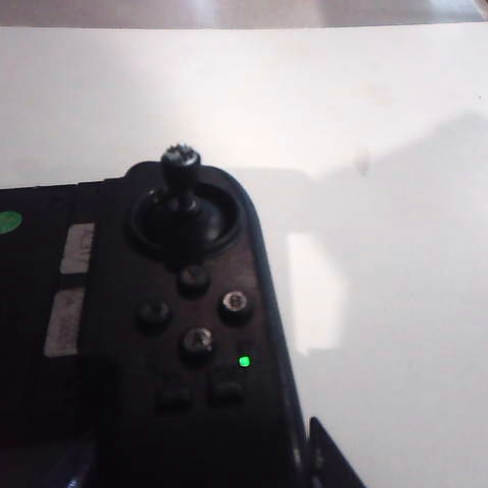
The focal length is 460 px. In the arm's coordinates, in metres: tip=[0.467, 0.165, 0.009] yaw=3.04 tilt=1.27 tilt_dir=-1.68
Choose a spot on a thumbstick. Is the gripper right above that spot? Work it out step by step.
Thumbstick: pixel (180, 162)
Spot straight below the gripper: (207, 422)
Offset right in the picture ≈ -0.010 m
Offset up in the picture ≈ 0.049 m
Picture right, in the arm's axes = (cos(yaw), sin(yaw)) = (cos(3.04), sin(3.04)) = (-0.995, 0.101)
Picture up, in the arm's axes = (-sin(yaw), cos(yaw)) = (-0.101, -0.995)
Move = offset right × picture right + offset up × picture up = -0.010 × (-0.995, 0.101) + 0.049 × (-0.101, -0.995) = (0.005, -0.050) m
New position = tip + move = (0.467, 0.165) + (0.005, -0.050) = (0.472, 0.115) m
Length of the move = √(0.005² + (-0.050)²) = 0.050 m
Lined up (within 0.02 m)? 0.050 ≥ 0.02, so no
